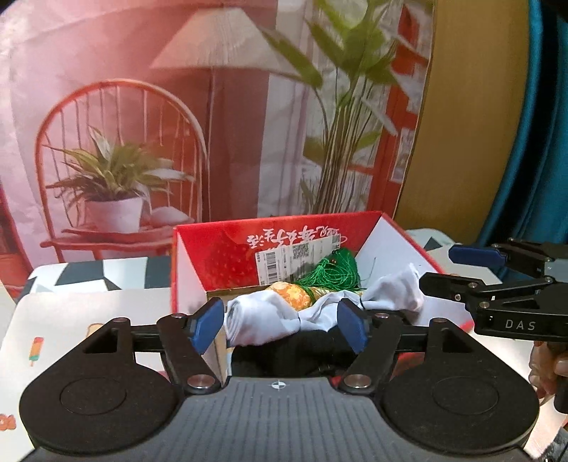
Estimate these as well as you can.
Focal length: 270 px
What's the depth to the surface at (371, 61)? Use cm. 47.5
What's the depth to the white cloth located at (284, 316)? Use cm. 23.1
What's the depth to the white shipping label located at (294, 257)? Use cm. 40.1
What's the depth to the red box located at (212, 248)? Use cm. 35.4
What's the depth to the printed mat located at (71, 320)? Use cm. 29.8
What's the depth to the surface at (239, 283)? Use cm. 39.8
